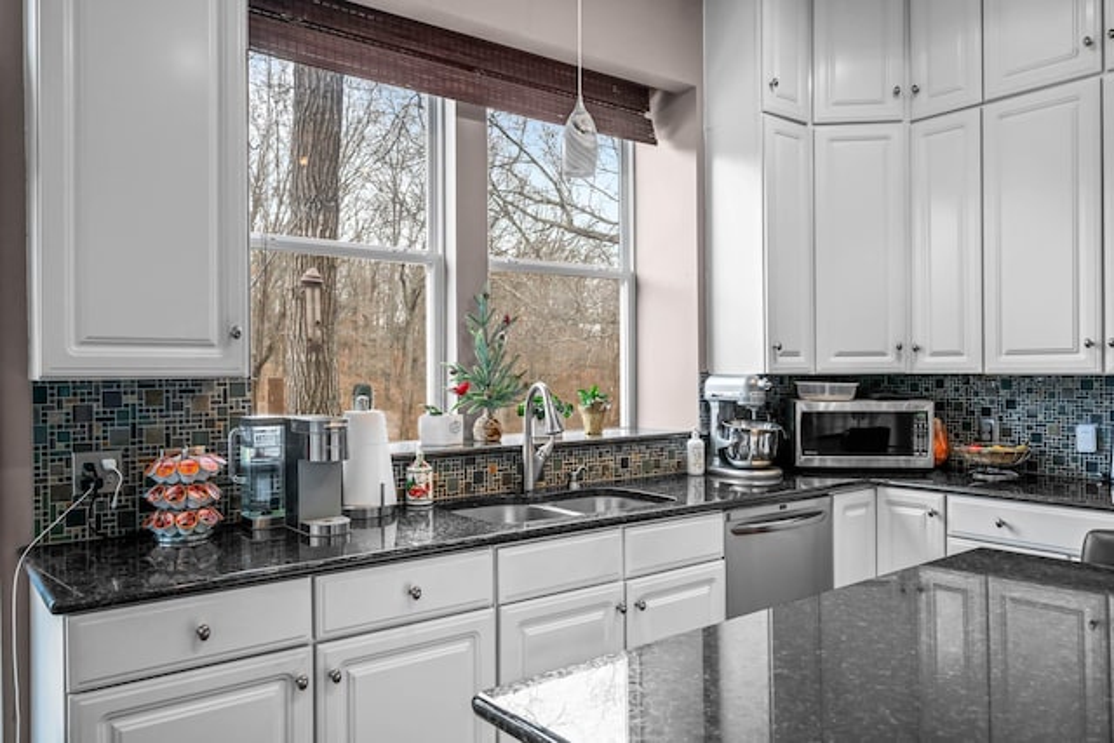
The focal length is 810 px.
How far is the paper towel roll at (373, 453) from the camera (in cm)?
239.3
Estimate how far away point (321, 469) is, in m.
2.197
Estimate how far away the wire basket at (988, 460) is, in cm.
325.0
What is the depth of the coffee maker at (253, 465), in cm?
225.2
